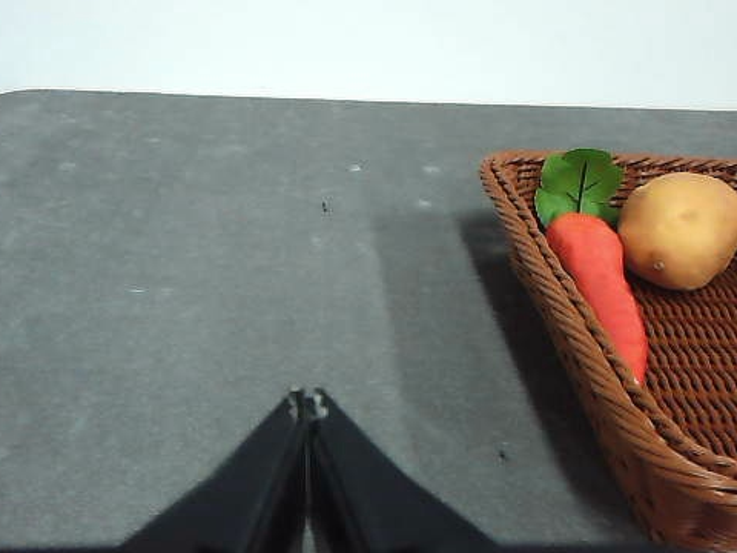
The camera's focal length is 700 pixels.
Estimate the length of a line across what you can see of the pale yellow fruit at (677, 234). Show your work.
Physical size ≈ 7.0 cm
Edge pixels: (663, 287), (695, 174)
Apparent size = √((695 − 663)² + (287 − 174)²) = 117 px
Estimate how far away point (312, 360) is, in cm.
36.1
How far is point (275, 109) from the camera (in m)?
0.728
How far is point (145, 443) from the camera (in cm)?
30.4
